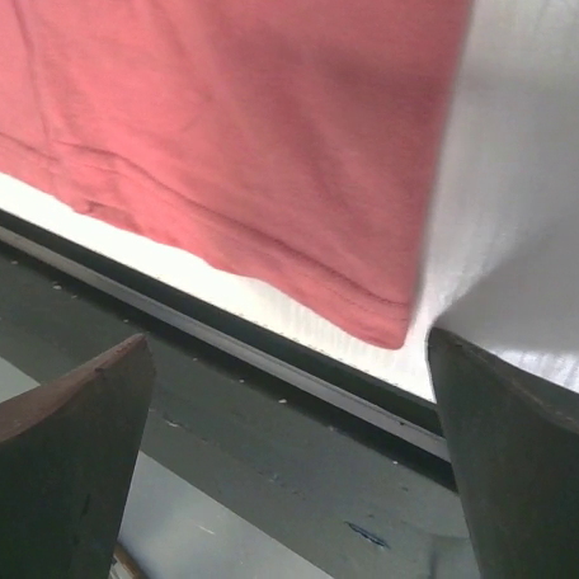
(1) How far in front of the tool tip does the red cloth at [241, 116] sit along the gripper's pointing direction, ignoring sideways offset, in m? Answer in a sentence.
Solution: The along-axis distance from the fingertips to the red cloth at [241, 116] works out to 0.051 m.
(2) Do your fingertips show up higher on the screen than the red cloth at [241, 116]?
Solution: No.
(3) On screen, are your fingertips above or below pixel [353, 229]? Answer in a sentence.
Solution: The fingertips appear below pixel [353, 229] in the picture.
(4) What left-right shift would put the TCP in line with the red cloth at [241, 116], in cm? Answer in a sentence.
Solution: I need to move sideways to line up with the red cloth at [241, 116], and the move is 1.5 cm to the left.
